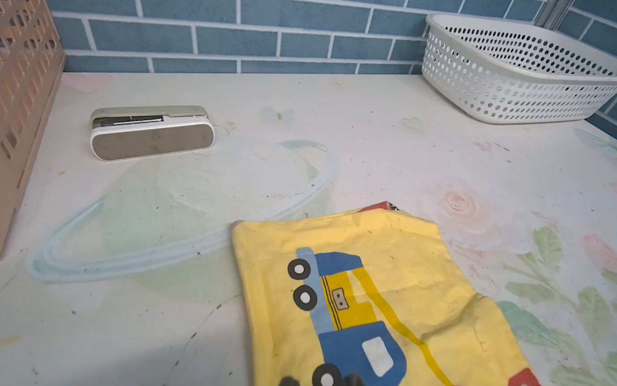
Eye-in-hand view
What's the range from the camera to the spot at (x=43, y=103)?
~0.314 m
Roughly how much farther back than the spot at (x=80, y=59) is the spot at (x=360, y=36)?
~0.113 m
Can you estimate how far the spot at (x=43, y=103) is from the spot at (x=170, y=9)?
~0.188 m
depth from camera for the spot at (x=485, y=264)
~0.259 m
Let me know whether the spot at (x=113, y=129) is farther from the camera than 0.4 m.
No
Tell me the distance between the camera and the spot at (x=170, y=9).
~0.409 m
